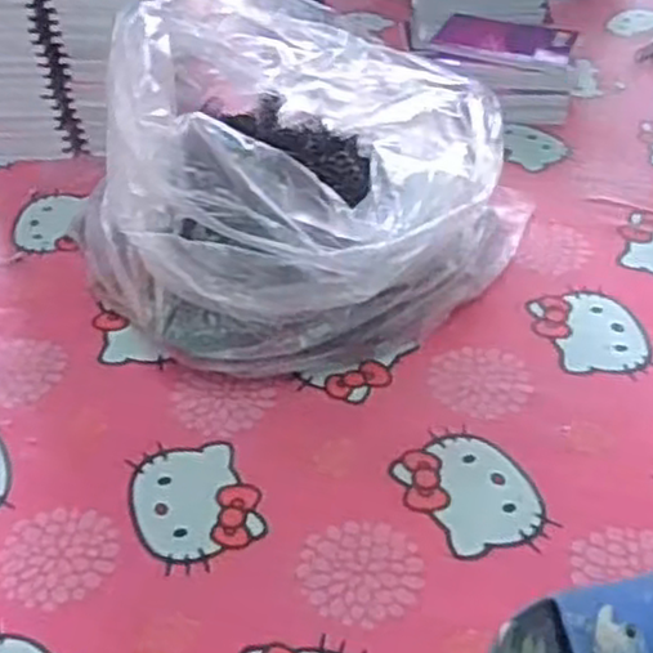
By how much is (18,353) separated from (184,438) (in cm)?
14.9

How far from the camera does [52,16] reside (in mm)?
729

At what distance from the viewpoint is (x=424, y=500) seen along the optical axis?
564 millimetres

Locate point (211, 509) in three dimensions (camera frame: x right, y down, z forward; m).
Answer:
(-0.068, 0.104, 0.559)

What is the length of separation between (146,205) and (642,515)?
0.353 meters

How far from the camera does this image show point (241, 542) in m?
0.546

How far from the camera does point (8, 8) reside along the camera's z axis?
0.714m

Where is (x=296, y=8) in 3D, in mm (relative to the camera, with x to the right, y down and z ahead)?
(-23, -247, 679)

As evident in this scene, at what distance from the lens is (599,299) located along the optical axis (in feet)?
2.246

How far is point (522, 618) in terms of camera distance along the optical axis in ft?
1.620

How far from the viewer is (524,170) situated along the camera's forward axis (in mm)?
801

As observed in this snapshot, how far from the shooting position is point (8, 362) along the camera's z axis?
644 millimetres

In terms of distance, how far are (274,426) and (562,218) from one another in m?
0.313

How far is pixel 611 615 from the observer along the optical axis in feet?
1.510

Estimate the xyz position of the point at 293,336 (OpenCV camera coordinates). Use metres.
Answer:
(-0.022, 0.004, 0.591)

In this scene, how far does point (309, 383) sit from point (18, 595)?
8.63 inches

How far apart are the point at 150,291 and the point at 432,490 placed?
0.216m
